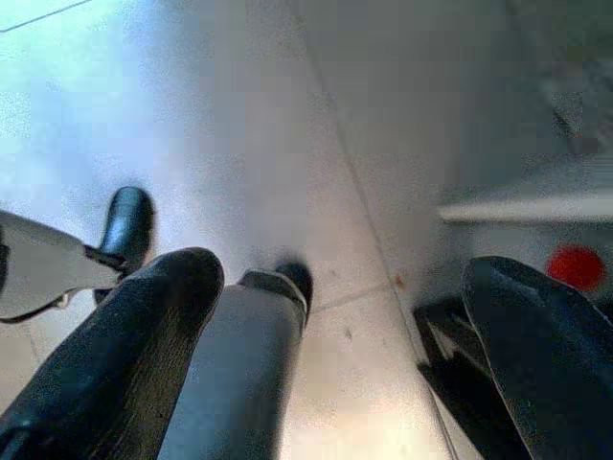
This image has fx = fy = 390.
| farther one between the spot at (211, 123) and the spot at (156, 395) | the spot at (211, 123) |
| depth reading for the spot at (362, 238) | 0.569 m |
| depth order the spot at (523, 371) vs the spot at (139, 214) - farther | the spot at (139, 214) |
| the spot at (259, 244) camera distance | 0.568 m |
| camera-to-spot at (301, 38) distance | 0.545 m |
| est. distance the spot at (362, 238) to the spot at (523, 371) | 0.493 m |
